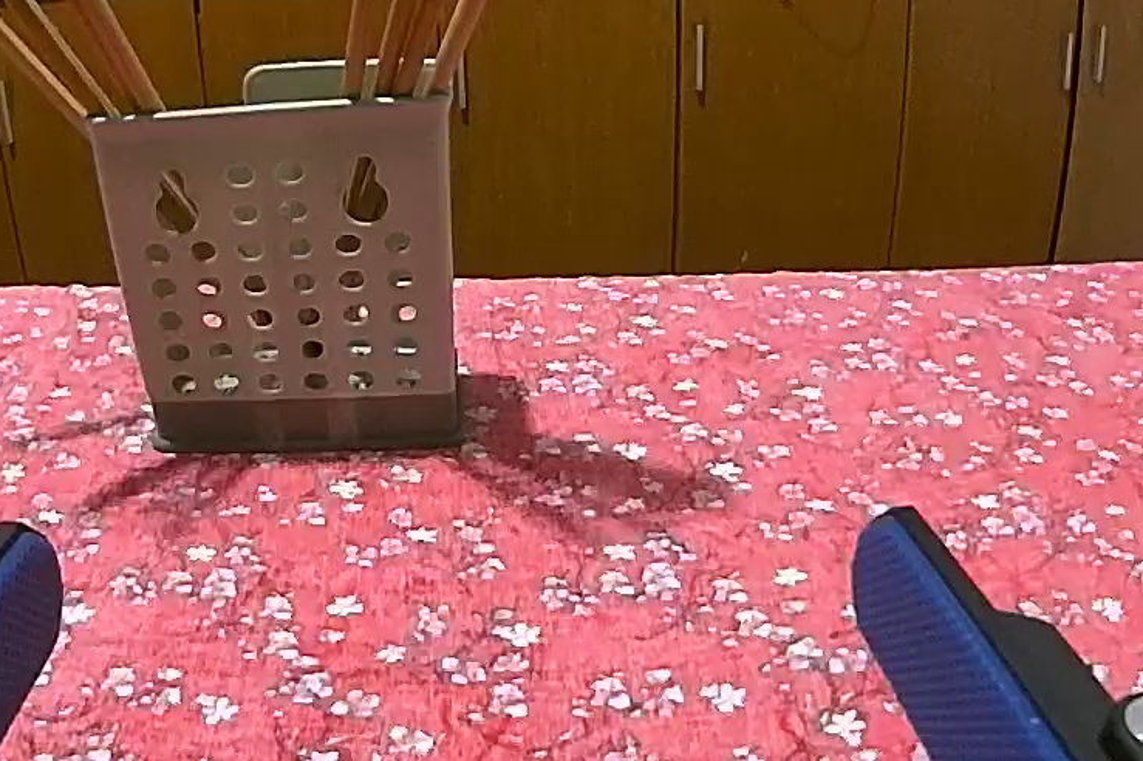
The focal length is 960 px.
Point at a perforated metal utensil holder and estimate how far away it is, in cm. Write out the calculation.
Pixel: (293, 324)
Opposite edges: (121, 281), (452, 271)
Apparent size = √((452 − 121)² + (281 − 271)²) = 331 px
Real size ≈ 12.8 cm
Distance = focal length × real size ÷ apparent size = 960 × 12.8 ÷ 331 = 37.1 cm
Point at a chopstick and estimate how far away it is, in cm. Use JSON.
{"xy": [353, 85], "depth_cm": 32.0}
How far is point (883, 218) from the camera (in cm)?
159.8
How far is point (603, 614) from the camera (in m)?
0.28
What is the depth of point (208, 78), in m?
1.47
